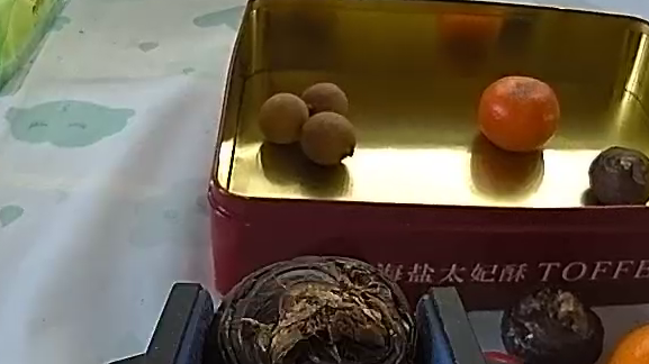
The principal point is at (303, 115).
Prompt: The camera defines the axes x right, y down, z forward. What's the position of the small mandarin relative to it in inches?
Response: (3.9, -0.2, 12.9)

